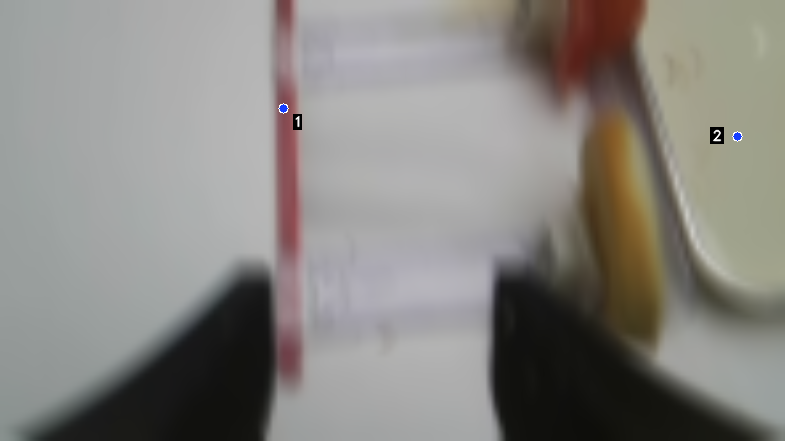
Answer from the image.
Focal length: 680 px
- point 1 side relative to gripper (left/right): left
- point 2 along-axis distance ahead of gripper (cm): 22.8
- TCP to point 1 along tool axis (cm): 25.0
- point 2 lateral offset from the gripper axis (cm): 18.6 to the right
